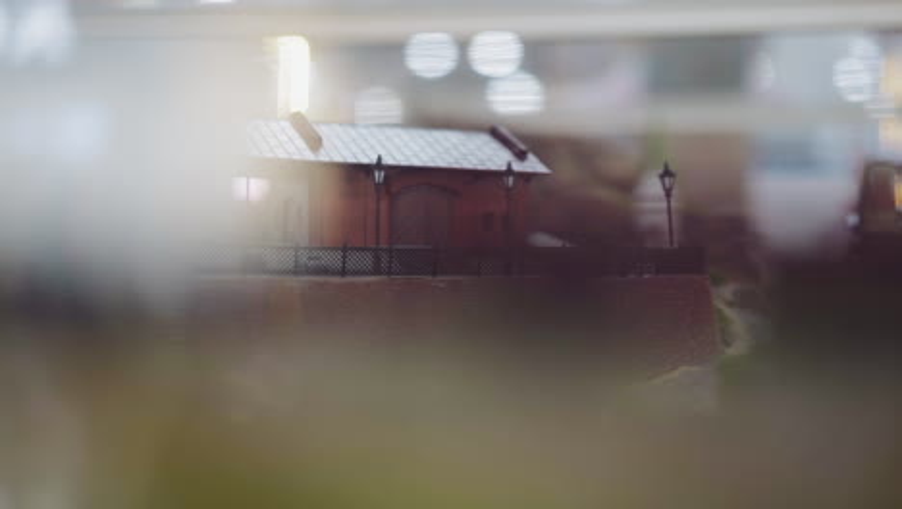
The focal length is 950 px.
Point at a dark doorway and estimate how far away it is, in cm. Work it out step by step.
Location: (423, 216)
Edge pixels: (392, 238), (453, 195)
Apparent span = √((453 − 392)² + (238 − 195)²) = 75 px
Real span ≈ 3.2 cm
Distance from the camera = focal length × real span / apparent span = 950 × 3.2 / 75 = 40.5 cm
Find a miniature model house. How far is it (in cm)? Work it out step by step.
Location: (388, 184)
Edge pixels: (245, 180), (527, 191)
Apparent span = √((527 − 245)² + (191 − 180)²) = 282 px
Real span ≈ 11.9 cm
Distance from the camera = focal length × real span / apparent span = 950 × 11.9 / 282 = 40.1 cm
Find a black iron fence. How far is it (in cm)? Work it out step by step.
Location: (461, 261)
Edge pixels: (211, 261), (704, 261)
Apparent span = 704 − 211 = 493 px
Real span ≈ 20.8 cm
Distance from the camera = focal length × real span / apparent span = 950 × 20.8 / 493 = 40.1 cm
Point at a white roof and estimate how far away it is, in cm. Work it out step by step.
Location: (388, 147)
Edge pixels: (249, 135), (546, 170)
Apparent span = √((546 − 249)² + (170 − 135)²) = 299 px
Real span ≈ 12.7 cm
Distance from the camera = focal length × real span / apparent span = 950 × 12.7 / 299 = 40.4 cm
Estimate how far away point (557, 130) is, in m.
0.41
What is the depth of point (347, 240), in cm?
39.8
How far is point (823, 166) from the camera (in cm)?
39.8
